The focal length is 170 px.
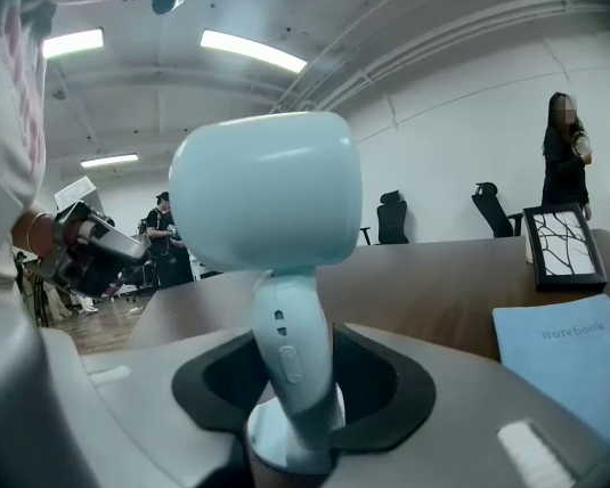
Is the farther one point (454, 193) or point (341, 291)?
point (454, 193)

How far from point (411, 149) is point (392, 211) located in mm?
913

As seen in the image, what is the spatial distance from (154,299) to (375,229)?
9.174 ft

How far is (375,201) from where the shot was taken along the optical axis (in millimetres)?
2577

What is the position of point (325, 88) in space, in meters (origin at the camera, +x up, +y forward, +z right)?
(2.747, 2.393, 0.360)

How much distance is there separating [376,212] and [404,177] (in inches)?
25.74

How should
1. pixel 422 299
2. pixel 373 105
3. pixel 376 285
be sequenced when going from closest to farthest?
pixel 422 299 → pixel 376 285 → pixel 373 105

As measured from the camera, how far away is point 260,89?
2422mm

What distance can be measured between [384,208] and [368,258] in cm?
213.0

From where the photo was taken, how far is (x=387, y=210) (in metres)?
2.31

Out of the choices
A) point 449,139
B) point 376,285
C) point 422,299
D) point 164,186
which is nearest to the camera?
point 422,299

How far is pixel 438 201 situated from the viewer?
1.85m

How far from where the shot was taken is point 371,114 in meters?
2.27

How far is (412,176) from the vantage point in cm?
205.8

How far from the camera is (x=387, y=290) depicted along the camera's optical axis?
0.28 metres

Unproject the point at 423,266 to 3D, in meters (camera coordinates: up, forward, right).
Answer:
(-0.052, 0.344, 0.268)

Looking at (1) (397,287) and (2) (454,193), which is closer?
(1) (397,287)

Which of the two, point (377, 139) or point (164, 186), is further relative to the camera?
point (164, 186)

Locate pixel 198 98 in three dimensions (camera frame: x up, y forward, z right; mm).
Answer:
(2556, 2189, -1885)

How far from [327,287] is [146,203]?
17.326 feet

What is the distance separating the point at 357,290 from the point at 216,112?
13.226ft

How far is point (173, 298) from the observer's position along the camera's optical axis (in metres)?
0.43

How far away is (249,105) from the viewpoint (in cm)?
275.3
